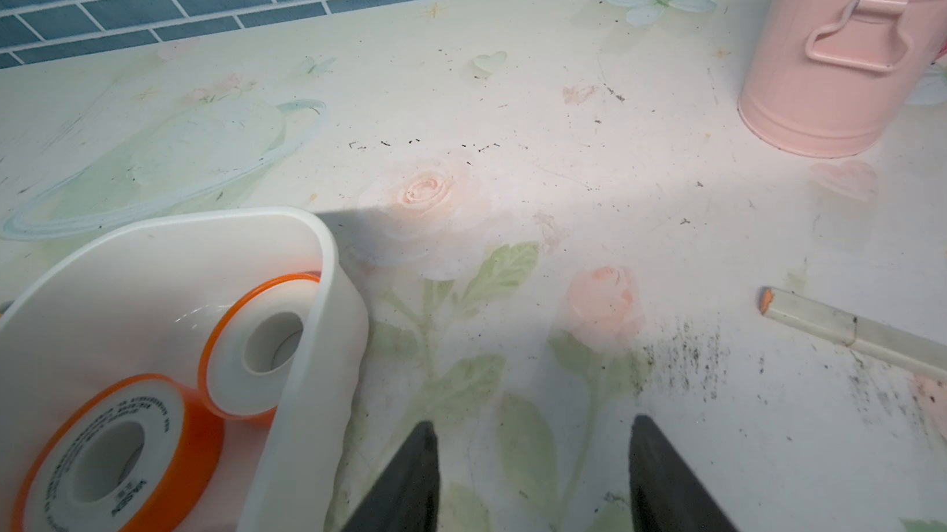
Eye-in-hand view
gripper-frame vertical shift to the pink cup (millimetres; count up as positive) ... 84
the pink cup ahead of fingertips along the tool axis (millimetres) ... 155
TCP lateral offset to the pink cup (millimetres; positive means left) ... -170
